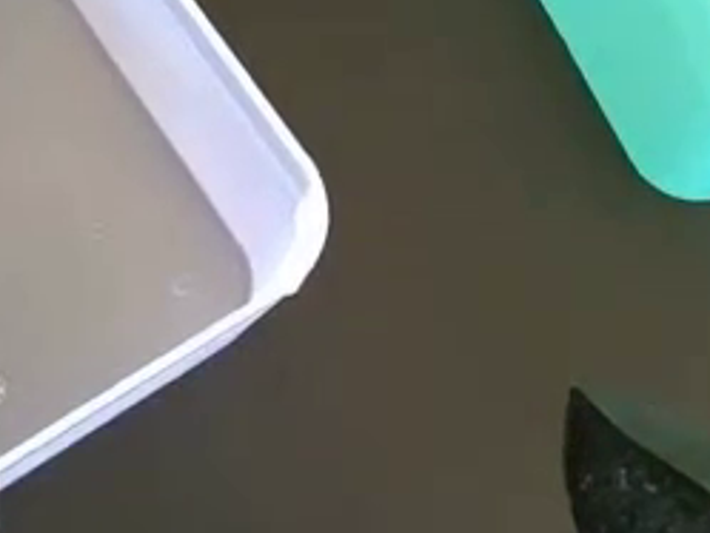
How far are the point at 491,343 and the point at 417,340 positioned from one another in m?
0.02

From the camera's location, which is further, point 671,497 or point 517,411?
point 517,411

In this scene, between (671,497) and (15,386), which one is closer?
(671,497)

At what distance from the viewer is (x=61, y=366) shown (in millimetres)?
242

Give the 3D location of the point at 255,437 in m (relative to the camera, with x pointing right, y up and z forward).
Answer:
(-0.027, -0.045, 0.245)

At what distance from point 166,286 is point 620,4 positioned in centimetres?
14.3

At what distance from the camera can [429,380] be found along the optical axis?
0.858 ft

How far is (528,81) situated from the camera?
29.4cm

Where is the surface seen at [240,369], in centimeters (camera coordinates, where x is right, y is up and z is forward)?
(-3.1, -2.8, 25.0)

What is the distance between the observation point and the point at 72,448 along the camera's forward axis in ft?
0.77

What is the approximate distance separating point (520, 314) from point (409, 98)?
73 mm

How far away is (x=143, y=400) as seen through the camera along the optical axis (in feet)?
0.79

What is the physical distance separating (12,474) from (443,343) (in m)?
0.12

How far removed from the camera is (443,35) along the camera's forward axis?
29.5 cm

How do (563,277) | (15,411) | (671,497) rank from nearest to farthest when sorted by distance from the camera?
(671,497)
(15,411)
(563,277)

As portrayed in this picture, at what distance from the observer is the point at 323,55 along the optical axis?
28.7cm

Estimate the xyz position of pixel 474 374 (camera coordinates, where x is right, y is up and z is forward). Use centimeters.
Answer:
(3.3, -3.0, 26.5)

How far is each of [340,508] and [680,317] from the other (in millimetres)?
115

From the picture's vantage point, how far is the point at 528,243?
27.9cm

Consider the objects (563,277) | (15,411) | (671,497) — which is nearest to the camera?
(671,497)

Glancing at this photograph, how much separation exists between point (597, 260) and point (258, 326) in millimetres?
102

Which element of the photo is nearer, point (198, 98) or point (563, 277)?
point (198, 98)

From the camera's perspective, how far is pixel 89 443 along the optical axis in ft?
0.77
